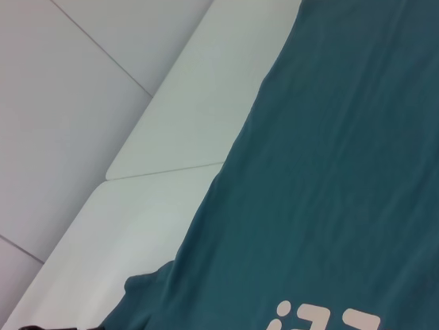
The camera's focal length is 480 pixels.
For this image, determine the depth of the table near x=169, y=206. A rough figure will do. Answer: 616 mm
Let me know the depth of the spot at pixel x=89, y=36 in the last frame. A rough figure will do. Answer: 885 mm
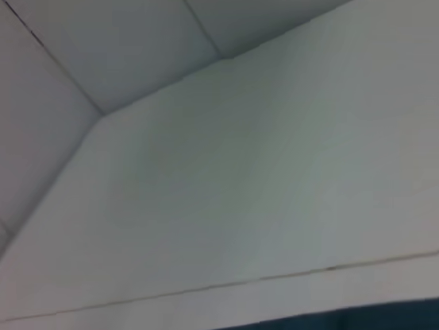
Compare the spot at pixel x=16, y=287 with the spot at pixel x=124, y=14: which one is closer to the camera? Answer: the spot at pixel x=16, y=287
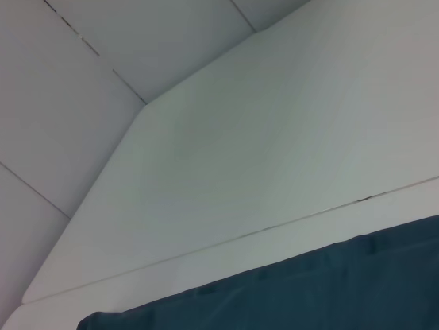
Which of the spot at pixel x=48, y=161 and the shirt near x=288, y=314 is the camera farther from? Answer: the spot at pixel x=48, y=161
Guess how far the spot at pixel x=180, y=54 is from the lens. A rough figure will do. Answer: 1111 mm
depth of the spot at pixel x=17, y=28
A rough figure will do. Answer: 1023 mm
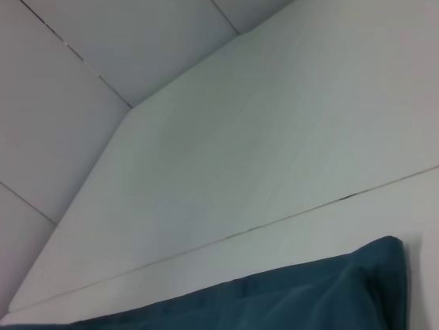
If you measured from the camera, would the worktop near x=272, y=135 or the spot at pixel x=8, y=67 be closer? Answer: the worktop near x=272, y=135
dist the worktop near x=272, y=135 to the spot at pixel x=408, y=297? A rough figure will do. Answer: 316 mm
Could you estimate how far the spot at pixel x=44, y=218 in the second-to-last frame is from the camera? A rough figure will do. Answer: 979 mm
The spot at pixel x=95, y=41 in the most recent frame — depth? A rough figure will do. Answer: 1122 mm
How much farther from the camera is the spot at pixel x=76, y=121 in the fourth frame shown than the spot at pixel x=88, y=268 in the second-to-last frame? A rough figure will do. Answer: 368 mm
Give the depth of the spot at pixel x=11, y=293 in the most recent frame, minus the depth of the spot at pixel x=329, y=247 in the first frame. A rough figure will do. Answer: 520 mm
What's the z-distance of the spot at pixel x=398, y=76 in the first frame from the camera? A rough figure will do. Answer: 467 mm
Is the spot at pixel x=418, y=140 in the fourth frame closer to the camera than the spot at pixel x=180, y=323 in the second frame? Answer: yes
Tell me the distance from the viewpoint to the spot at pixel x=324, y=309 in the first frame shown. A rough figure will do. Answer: 354 mm
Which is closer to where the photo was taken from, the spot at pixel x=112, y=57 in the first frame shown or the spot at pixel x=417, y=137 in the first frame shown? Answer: the spot at pixel x=417, y=137 in the first frame shown
